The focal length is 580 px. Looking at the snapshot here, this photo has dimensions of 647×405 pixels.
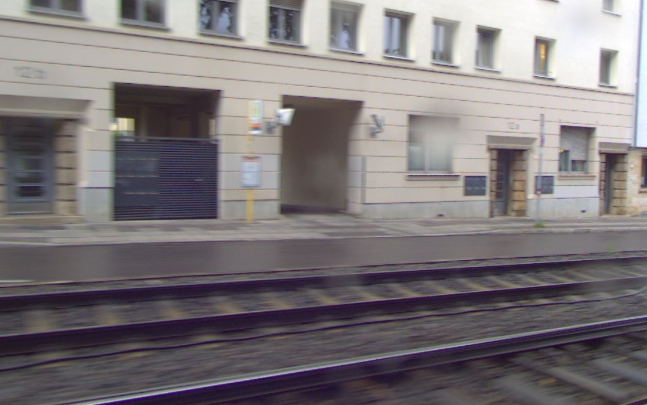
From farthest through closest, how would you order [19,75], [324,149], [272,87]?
[324,149] → [272,87] → [19,75]

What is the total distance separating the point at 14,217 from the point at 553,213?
18879mm

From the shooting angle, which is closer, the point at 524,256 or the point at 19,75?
the point at 524,256

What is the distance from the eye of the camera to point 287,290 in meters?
7.44

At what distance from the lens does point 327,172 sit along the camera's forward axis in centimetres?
2178

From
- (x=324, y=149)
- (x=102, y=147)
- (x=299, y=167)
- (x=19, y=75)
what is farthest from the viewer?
(x=299, y=167)

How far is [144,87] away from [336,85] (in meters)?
6.20

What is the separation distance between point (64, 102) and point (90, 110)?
609 millimetres

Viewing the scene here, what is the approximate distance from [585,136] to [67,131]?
20.7 meters

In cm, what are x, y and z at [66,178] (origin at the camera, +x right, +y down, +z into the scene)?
(-640, -57, 1451)

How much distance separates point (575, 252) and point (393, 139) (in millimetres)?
8813

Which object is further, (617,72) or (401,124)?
(617,72)

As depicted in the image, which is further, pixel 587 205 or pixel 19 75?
pixel 587 205

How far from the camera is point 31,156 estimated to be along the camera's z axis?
14638 millimetres

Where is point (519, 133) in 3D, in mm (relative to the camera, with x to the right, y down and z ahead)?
(7710, -2608, 22450)

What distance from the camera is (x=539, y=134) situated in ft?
64.5

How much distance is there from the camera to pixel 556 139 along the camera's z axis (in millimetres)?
23943

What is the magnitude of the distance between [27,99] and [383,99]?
10417 millimetres

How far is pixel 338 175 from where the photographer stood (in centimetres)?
2113

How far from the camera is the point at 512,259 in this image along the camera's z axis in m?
9.76

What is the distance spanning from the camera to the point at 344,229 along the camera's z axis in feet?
51.5

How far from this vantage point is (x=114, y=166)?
15.2m

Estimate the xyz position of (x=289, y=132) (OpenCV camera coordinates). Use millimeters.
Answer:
(-1450, -2853, 24405)
